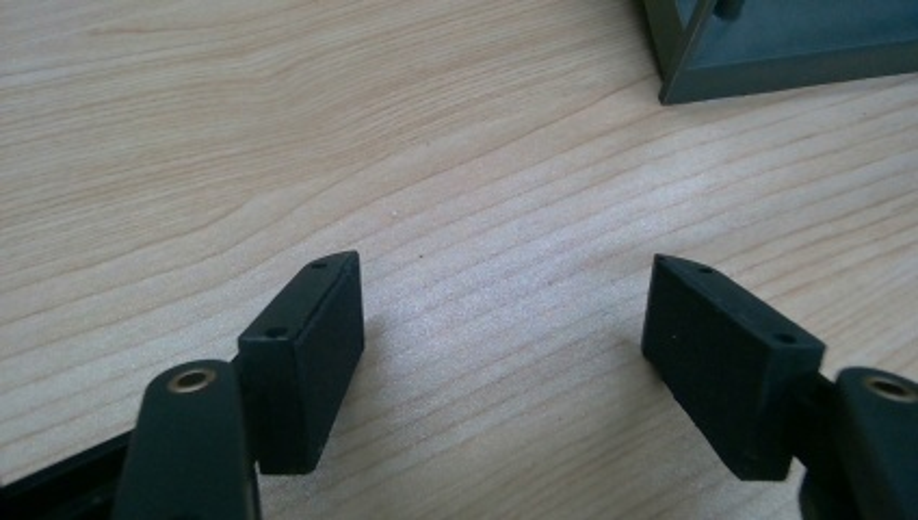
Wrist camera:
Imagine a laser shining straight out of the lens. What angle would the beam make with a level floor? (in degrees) 62°
